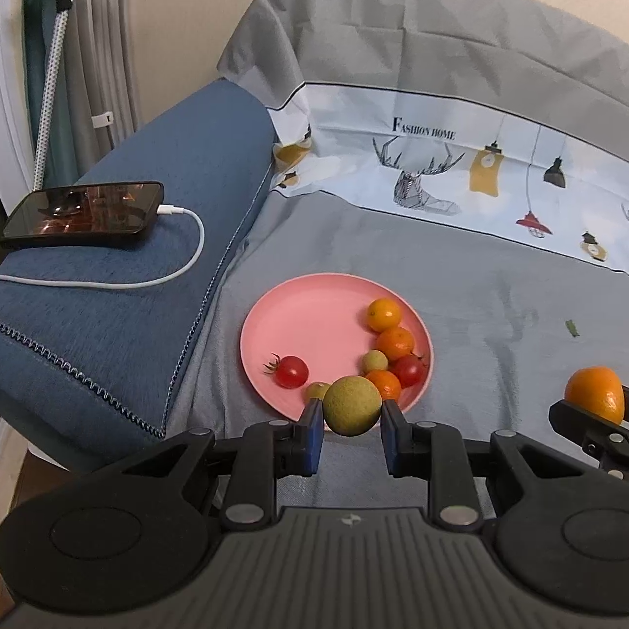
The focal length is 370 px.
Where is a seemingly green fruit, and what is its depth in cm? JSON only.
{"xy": [351, 404], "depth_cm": 13.9}
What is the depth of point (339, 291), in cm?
43.1
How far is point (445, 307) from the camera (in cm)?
45.7
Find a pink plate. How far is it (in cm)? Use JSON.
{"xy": [313, 317], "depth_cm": 40.5}
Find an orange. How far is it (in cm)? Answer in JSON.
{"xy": [593, 388], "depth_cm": 15.7}
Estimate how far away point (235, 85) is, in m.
0.531
